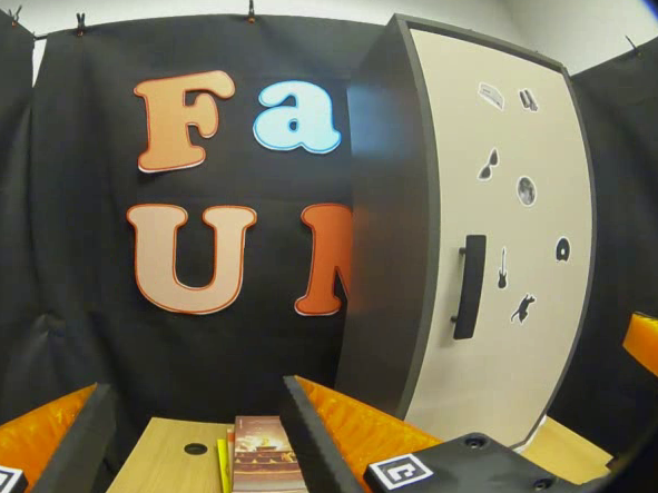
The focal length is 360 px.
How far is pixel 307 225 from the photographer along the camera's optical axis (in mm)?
903

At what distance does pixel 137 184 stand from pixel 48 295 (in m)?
0.418

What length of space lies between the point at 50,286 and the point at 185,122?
0.617 meters

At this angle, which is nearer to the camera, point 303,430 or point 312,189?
point 303,430

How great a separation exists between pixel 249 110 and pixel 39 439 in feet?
3.149

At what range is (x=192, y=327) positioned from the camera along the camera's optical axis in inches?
34.10

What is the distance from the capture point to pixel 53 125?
2.287 ft

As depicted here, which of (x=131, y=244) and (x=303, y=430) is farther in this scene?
(x=131, y=244)

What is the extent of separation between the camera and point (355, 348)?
71.7 centimetres

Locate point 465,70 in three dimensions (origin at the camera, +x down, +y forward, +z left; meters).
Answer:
(-0.275, 0.447, -0.231)

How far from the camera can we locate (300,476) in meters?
0.537

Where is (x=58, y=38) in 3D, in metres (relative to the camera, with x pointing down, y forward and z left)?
(-0.726, 0.671, 0.733)

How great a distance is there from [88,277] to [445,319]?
848 millimetres

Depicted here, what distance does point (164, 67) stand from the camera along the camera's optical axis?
81.4 cm

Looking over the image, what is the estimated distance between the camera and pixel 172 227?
0.839 meters

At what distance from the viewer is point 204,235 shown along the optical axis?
33.90 inches

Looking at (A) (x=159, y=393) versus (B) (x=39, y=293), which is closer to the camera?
(B) (x=39, y=293)
